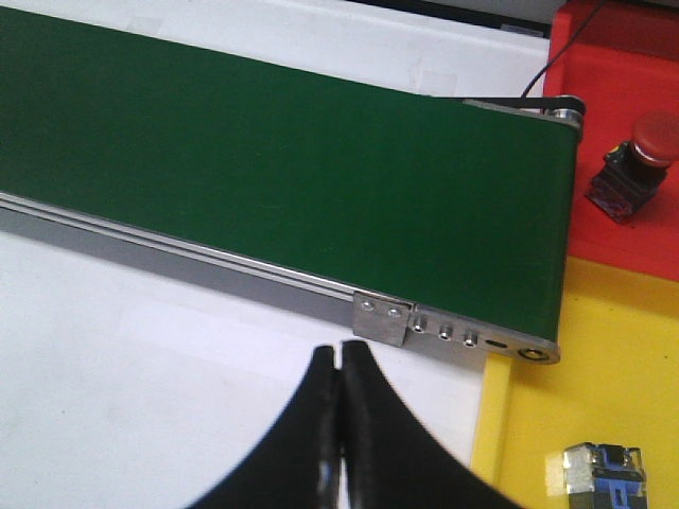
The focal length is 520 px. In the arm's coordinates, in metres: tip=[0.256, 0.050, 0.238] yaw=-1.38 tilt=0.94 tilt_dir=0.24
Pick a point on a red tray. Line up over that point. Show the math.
Red tray: at (621, 66)
Spot straight below the gripper: (374, 505)
Gap right in the picture ≈ 0.232 m
Gap up in the picture ≈ 0.327 m
Picture right, in the arm's axes = (cos(yaw), sin(yaw)) = (cos(-1.38), sin(-1.38)) = (0.190, -0.982)
Picture up, in the arm's axes = (-sin(yaw), cos(yaw)) = (0.982, 0.190)
Move = gap right × picture right + gap up × picture up = 0.232 × (0.190, -0.982) + 0.327 × (0.982, 0.190) = (0.365, -0.166) m
Target = tip + move = (0.256, 0.050) + (0.365, -0.166) = (0.621, -0.116) m
Distance to move = √(0.365² + (-0.166)²) = 0.401 m
Lined up to begin with (within 0.02 m)? 0.401 ≥ 0.02, so no
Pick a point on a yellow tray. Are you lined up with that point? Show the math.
Yellow tray: at (611, 391)
Spot straight below the gripper: (374, 505)
Gap right in the picture ≈ 0.151 m
Gap up in the picture ≈ 0.057 m
Picture right, in the arm's axes = (cos(yaw), sin(yaw)) = (cos(-1.38), sin(-1.38)) = (0.190, -0.982)
Picture up, in the arm's axes = (-sin(yaw), cos(yaw)) = (0.982, 0.190)
Move = gap right × picture right + gap up × picture up = 0.151 × (0.190, -0.982) + 0.057 × (0.982, 0.190) = (0.085, -0.137) m
Target = tip + move = (0.256, 0.050) + (0.085, -0.137) = (0.341, -0.087) m
Distance to move = √(0.085² + (-0.137)²) = 0.161 m
Lined up (within 0.02 m)? 0.161 ≥ 0.02, so no
